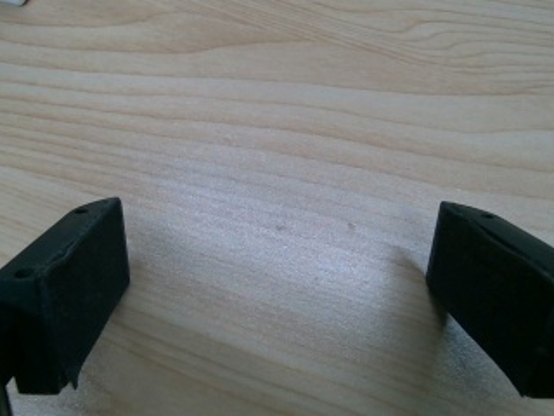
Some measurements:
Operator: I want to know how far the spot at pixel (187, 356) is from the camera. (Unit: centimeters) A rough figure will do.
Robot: 9 centimeters
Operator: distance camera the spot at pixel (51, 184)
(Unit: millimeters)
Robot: 108 millimeters
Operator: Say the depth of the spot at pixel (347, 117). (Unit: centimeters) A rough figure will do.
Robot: 13 centimeters
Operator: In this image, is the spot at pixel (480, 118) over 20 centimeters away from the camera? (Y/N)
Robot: N
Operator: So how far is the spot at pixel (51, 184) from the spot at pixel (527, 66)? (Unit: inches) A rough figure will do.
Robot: 7 inches
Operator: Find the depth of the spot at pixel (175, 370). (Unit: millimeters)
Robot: 89 millimeters
